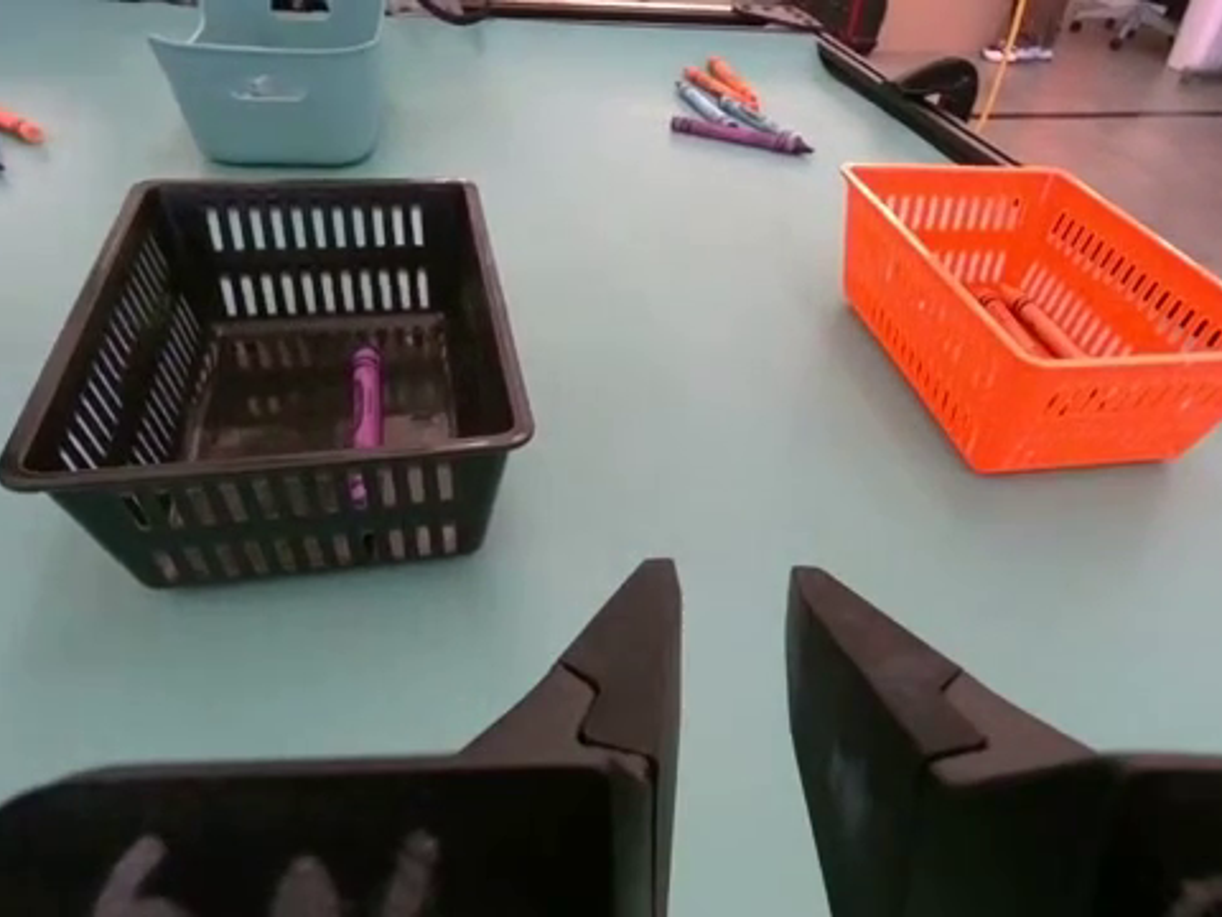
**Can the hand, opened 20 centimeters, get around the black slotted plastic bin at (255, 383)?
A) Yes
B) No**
A

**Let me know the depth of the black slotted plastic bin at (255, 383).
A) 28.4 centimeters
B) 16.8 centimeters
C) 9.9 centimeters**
A

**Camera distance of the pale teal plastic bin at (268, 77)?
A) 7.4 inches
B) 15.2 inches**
B

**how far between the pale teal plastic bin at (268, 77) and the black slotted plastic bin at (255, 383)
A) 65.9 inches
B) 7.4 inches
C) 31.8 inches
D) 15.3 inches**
B

